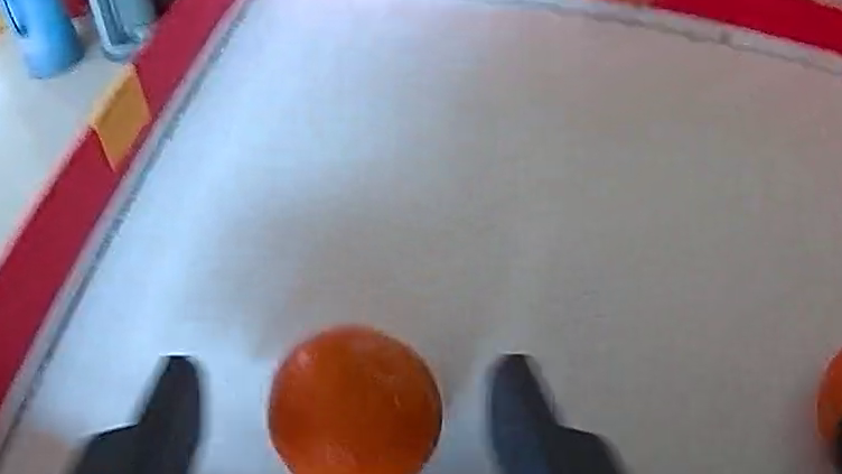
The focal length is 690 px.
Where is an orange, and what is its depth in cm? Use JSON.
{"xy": [352, 399], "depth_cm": 11.1}
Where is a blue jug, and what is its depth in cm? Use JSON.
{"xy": [41, 25], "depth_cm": 146.0}
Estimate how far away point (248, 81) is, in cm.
21.7
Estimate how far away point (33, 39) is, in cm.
147.9
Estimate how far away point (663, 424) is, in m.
0.13
